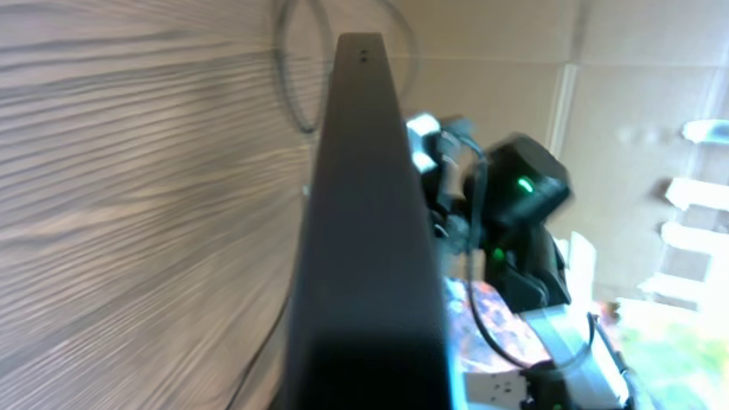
Q1. I'm trying to tell which is farther from the camera, the spot at pixel (x=448, y=154) or the spot at pixel (x=603, y=293).
a. the spot at pixel (x=448, y=154)
b. the spot at pixel (x=603, y=293)
A1. b.

Q2. Is the spot at pixel (x=135, y=399) nearer to the point the photo was taken from than the spot at pixel (x=364, y=217)?
a. No
b. Yes
A2. a.

Q3. Distance to the spot at pixel (x=627, y=70) exceeds distance to the spot at pixel (x=144, y=107) by how much?
a. 22.3in
b. 13.8in
A3. a.

Q4. What's the distance to the spot at pixel (x=569, y=157) from the camera position?
a. 23.3in
b. 37.0in
A4. b.

Q5. What is the distance between the spot at pixel (x=603, y=293) and the spot at pixel (x=364, y=217), measured point to point?
a. 72.4in
b. 18.6in
c. 29.2in
d. 46.0in
A5. d.

